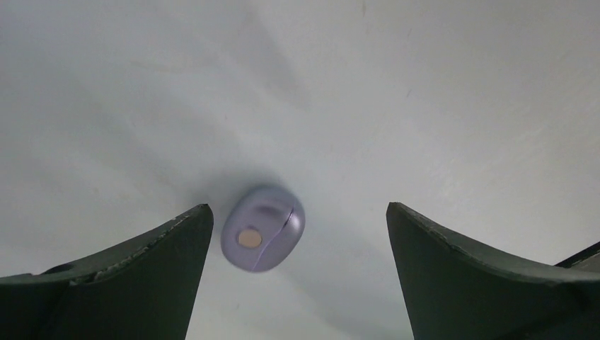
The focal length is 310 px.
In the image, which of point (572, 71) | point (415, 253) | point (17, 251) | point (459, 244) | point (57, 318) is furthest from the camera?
point (17, 251)

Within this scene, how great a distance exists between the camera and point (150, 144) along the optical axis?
0.601ft

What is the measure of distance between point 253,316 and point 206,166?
5.93 inches

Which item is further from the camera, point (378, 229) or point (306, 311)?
point (306, 311)

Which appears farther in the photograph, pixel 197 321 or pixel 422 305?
pixel 197 321

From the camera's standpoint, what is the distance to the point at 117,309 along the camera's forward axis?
75mm

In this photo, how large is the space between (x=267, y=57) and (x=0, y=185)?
0.188m

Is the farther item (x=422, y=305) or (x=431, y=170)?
(x=431, y=170)

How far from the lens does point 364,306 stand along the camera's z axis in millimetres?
268

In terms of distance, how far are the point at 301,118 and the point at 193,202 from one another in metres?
0.093

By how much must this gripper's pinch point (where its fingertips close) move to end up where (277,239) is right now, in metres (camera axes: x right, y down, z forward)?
(-0.014, 0.024, 0.043)

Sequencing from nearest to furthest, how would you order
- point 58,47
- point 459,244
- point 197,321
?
point 459,244 → point 58,47 → point 197,321

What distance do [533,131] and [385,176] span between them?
0.321 ft

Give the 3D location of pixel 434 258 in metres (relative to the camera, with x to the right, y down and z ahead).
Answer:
(0.041, 0.027, 0.094)

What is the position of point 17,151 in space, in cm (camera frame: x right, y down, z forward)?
(-17.1, -1.1, 18.1)

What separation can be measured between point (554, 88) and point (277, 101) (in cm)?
16.7

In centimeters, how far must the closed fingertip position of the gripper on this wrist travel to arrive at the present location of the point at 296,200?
5.2

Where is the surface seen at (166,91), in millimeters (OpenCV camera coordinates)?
(-76, -44, 169)

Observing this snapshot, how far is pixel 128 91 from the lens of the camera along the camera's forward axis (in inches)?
6.61

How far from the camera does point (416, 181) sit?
0.682 ft

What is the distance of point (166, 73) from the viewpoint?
164 millimetres

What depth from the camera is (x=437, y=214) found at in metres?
0.223

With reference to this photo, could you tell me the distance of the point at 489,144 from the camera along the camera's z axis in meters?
0.197

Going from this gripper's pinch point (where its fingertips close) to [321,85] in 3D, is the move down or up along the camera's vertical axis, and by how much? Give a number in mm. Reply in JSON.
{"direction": "up", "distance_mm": 67}

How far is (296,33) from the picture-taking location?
159 millimetres

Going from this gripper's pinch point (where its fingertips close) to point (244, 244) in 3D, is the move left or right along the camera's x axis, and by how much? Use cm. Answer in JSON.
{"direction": "left", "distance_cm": 3.5}

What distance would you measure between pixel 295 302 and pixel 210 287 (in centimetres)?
7.2
